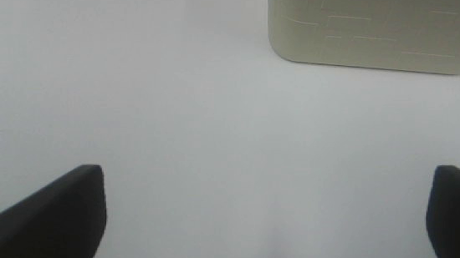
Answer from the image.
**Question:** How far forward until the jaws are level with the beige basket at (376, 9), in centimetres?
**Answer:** 22.9 cm

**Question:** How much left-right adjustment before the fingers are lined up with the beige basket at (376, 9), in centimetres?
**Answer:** 9.1 cm to the right

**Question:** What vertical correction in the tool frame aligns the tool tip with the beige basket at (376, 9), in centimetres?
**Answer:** 1.1 cm up

